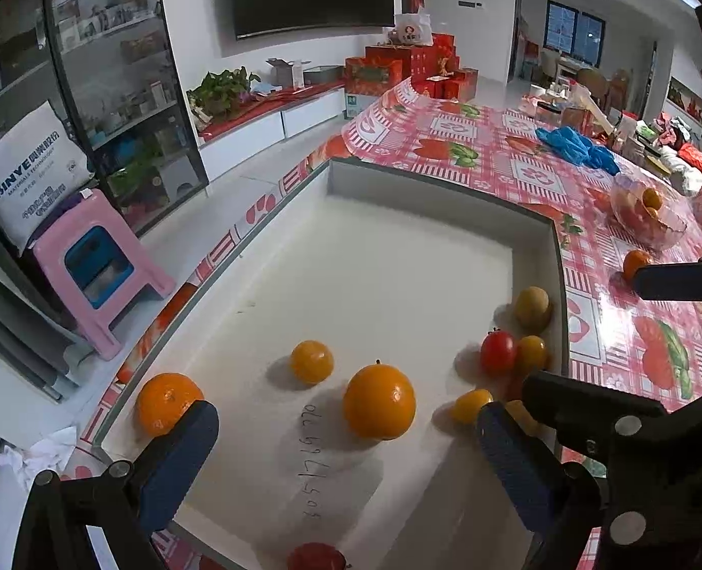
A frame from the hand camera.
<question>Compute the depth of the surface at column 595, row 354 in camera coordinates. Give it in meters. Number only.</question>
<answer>0.174</answer>
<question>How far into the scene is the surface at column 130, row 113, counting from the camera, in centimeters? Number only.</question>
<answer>89.1</answer>
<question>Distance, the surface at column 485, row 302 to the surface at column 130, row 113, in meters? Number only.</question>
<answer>1.403</answer>
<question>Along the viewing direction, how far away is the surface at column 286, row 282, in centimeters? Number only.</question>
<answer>21.8</answer>
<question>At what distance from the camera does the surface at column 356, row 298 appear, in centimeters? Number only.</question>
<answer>20.7</answer>
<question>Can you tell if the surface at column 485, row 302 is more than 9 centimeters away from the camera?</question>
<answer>Yes.</answer>
